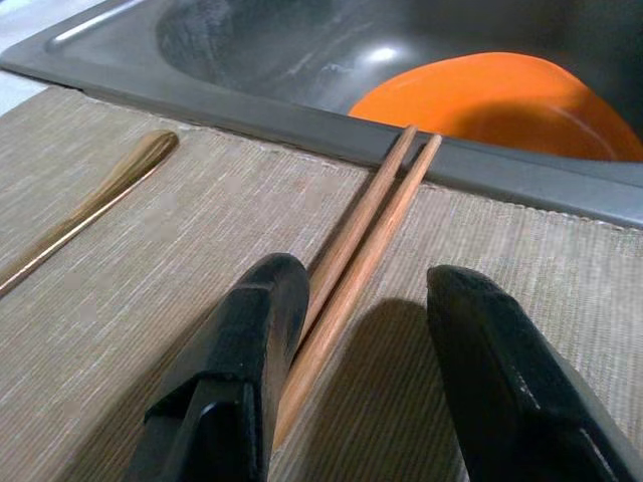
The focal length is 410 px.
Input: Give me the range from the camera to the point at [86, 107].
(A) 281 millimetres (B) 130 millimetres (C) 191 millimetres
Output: C
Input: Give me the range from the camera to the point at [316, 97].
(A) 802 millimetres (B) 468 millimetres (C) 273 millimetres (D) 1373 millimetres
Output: B
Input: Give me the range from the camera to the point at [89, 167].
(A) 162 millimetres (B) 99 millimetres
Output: A
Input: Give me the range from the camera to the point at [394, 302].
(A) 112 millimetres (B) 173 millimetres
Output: A
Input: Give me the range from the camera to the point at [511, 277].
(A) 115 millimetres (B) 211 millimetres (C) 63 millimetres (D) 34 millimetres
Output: A
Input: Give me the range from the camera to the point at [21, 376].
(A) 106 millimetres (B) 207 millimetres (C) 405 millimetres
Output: A
